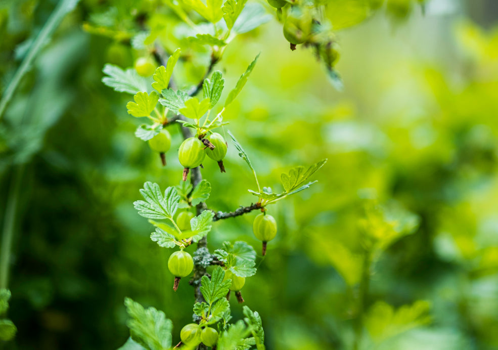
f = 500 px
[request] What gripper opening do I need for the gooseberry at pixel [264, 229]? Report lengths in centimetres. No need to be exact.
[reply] 1 cm.
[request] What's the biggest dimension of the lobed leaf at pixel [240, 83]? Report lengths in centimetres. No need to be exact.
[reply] 3 cm.
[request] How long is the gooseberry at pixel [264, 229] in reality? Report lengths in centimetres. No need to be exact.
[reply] 2 cm.
